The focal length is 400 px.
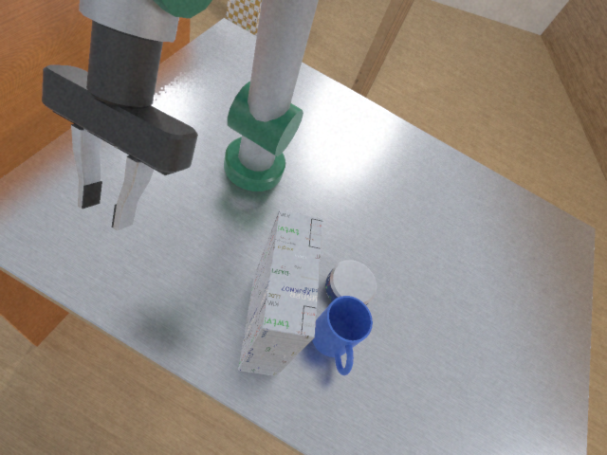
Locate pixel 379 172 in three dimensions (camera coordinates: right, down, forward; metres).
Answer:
(0.168, -0.122, 0.884)

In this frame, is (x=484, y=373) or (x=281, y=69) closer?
(x=281, y=69)

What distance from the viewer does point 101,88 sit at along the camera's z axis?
0.312m

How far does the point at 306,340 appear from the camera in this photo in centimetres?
44.5

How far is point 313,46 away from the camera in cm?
251.8

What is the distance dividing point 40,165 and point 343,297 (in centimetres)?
55.5

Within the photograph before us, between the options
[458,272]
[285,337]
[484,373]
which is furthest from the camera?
[458,272]

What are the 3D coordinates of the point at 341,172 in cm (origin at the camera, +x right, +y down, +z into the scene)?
(8.2, -11.8, 85.4)

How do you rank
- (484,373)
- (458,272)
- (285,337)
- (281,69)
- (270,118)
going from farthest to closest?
(458,272), (484,373), (270,118), (281,69), (285,337)

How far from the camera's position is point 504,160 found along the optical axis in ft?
7.958

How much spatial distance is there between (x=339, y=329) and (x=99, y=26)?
530 mm

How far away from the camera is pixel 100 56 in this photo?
30.1cm

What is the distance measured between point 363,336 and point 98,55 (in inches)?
18.95

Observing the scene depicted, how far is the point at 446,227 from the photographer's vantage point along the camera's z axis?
85.1 cm

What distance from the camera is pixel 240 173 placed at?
0.738m

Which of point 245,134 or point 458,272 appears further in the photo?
point 458,272

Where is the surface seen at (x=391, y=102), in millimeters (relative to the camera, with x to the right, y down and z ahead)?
(532, -756, 2430)

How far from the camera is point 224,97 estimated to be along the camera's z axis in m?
0.878

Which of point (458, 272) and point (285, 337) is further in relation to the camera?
point (458, 272)

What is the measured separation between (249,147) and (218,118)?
0.185 metres

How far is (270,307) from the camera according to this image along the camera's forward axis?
437mm

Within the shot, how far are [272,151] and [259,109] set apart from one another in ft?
0.245

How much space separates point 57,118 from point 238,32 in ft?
1.542
